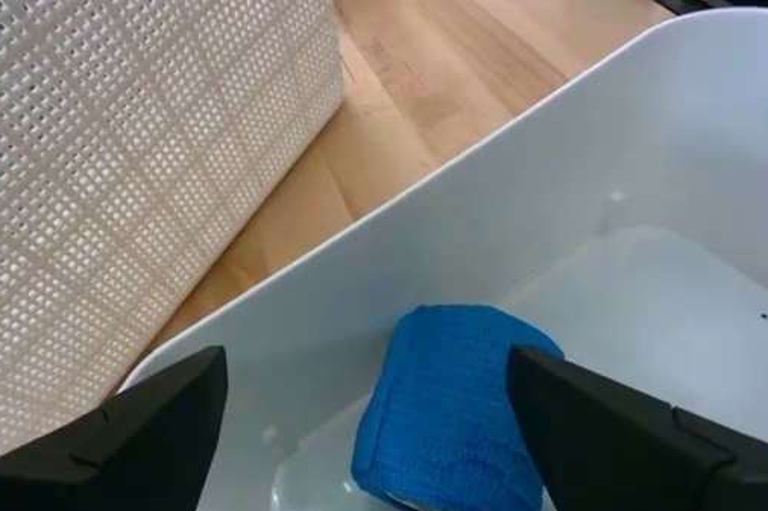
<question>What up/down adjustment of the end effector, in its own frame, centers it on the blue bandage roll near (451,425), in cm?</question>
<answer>Down: 2.2 centimetres</answer>
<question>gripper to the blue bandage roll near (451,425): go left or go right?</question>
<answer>Right</answer>
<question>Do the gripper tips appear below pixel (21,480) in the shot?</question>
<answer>No</answer>
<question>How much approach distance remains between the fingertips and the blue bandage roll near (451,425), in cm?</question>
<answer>0.7 centimetres</answer>
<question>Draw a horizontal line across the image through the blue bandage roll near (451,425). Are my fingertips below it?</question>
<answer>No</answer>
